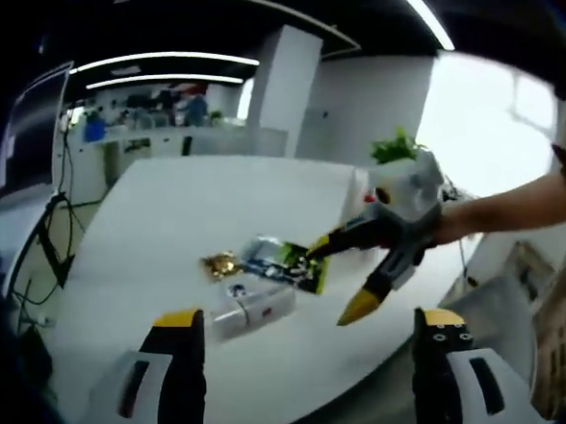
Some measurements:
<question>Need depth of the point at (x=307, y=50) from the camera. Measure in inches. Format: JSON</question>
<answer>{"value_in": 89.8}</answer>
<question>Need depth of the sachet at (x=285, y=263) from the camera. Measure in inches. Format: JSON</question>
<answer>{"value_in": 14.3}</answer>
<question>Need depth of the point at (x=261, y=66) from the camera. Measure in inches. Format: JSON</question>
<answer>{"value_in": 97.3}</answer>
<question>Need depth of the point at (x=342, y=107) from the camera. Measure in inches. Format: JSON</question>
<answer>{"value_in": 112.6}</answer>
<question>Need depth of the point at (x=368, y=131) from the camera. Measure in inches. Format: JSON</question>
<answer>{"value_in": 101.2}</answer>
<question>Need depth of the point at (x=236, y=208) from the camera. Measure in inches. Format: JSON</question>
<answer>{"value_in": 21.4}</answer>
